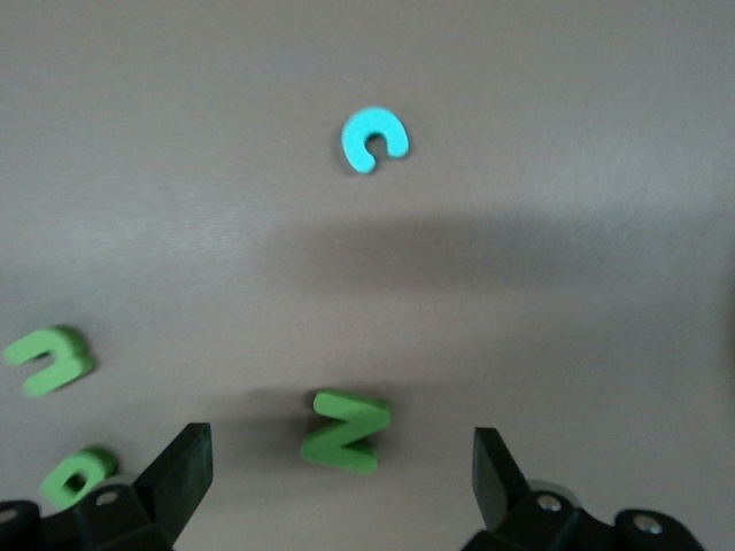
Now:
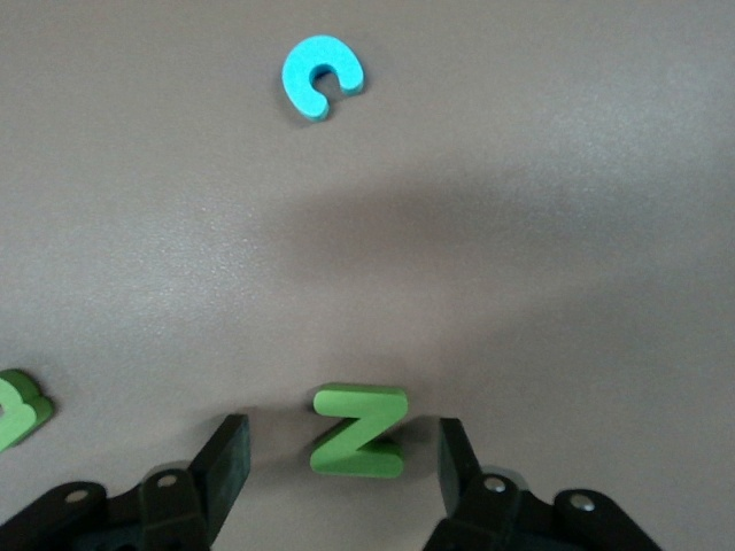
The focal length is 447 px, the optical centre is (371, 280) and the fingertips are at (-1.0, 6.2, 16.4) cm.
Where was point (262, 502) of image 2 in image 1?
[252, 477]
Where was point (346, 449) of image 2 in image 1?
[332, 444]
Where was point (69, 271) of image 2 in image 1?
[131, 256]
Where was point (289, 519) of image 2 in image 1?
[275, 494]
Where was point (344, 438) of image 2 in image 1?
[332, 436]
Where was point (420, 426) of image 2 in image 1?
[397, 433]
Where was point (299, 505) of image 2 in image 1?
[285, 484]
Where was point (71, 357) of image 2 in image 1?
[118, 326]
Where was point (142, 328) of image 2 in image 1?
[182, 313]
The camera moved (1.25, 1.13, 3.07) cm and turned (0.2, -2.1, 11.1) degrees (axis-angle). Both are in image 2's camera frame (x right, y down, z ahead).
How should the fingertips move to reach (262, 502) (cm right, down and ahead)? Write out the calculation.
In image 1: (252, 477)
Lens distortion: small
Without the rotation = (252, 477) rotated by (-0.2, 2.1, -11.1) degrees = (309, 495)
Shift in x = 309 - 262 = 47 px
Pixels from centre = 309 - 371 = -62 px
Depth = (focal length · move right - pixels from centre · move ahead) / shift = (447 · 1.25 - (-62) · 3.07) / 47 = (558.75 - (-190.34)) / 47 = 749.09 / 47 = 15.9 cm
Right of the camera = (x - centre x) · depth / focal length = (262 - 371) · 15.9 / 447 = -3.9 cm
Down from the camera = (y - centre y) · depth / focal length = (502 - 280) · 15.9 / 447 = 7.9 cm
Offset = (right, down, depth) - fingertips = (-3.9, 7.9, 15.9) - (-1.0, 6.2, 16.4) = (-2.9, 1.7, -0.5) cm
If I closed now, would that point be between the fingertips? maybe
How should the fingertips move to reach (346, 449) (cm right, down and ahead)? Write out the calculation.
In image 1: (332, 444)
Lens distortion: small
Without the rotation = (332, 444) rotated by (-0.2, 2.1, -11.1) degrees = (381, 448)
Shift in x = 381 - 346 = 35 px
Pixels from centre = 381 - 371 = 10 px
Depth = (focal length · move right - pixels from centre · move ahead) / shift = (447 · 1.25 - 10 · 3.07) / 35 = (558.75 - 30.7) / 35 = 528.05 / 35 = 15.1 cm
Right of the camera = (x - centre x) · depth / focal length = (346 - 371) · 15.1 / 447 = -0.8 cm
Down from the camera = (y - centre y) · depth / focal length = (449 - 280) · 15.1 / 447 = 5.7 cm
Offset = (right, down, depth) - fingertips = (-0.8, 5.7, 15.1) - (-1.0, 6.2, 16.4) = (0.2, -0.5, -1.3) cm
If I closed now, would that point be between the fingertips? yes
